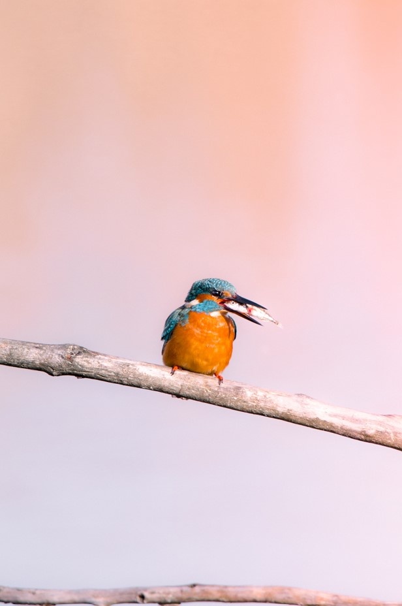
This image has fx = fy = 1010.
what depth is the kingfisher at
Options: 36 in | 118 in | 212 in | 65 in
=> 36 in
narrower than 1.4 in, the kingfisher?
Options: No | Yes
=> No
